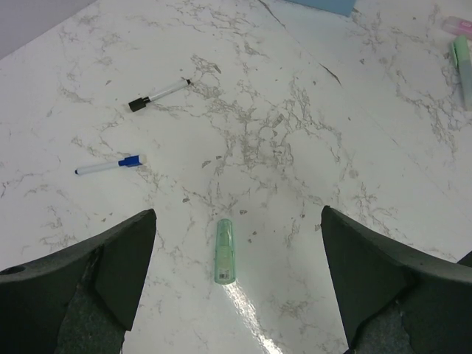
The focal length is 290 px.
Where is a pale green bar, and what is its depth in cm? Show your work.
Position in the image: (225, 251)
Edges: (222, 219), (225, 284)
Span in pixels = sqrt((225 - 222)^2 + (284 - 219)^2) = 65 px
Actual span ≈ 8.5 cm
Distance from the camera = focal length * actual span / span in pixels = 290 * 8.5 / 65 = 37.9 cm
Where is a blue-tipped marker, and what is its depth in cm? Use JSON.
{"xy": [110, 165], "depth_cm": 44.4}
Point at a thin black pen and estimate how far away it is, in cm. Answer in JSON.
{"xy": [158, 95], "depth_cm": 46.4}
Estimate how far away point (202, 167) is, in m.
0.43
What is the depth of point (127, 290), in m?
0.11
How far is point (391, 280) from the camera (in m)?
0.08
